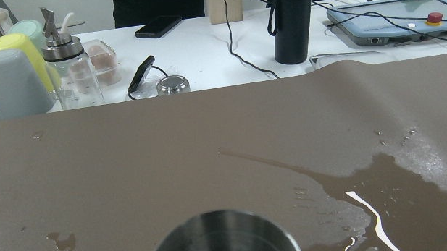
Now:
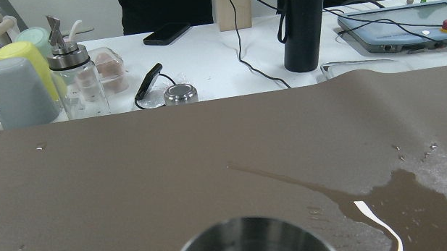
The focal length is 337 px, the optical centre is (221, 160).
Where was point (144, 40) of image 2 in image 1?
[136, 33]
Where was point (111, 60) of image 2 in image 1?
[103, 52]
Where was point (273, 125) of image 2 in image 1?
[262, 113]
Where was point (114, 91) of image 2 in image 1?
[107, 83]
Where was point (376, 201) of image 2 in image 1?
[357, 182]
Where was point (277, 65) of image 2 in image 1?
[268, 57]
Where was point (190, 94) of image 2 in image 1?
[183, 85]
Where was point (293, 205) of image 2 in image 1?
[280, 186]
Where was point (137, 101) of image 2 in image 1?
[130, 93]
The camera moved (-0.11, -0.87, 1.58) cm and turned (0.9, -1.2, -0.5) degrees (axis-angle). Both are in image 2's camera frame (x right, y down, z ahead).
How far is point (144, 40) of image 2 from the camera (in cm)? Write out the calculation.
In image 1: (136, 33)
Lens distortion: small
Without the rotation = (136, 33) rotated by (-0.9, 1.2, 0.5) degrees = (145, 39)
Disparity in x = 145 - 144 = 1 px, too small to triangulate
Estimated depth ≈ 92.8 cm
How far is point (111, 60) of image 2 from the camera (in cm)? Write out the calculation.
In image 1: (103, 52)
Lens distortion: small
Without the rotation = (103, 52) rotated by (-0.9, 1.2, 0.5) degrees = (112, 58)
Disparity in y = 58 - 60 = -2 px, too small to triangulate
Estimated depth ≈ 68.3 cm
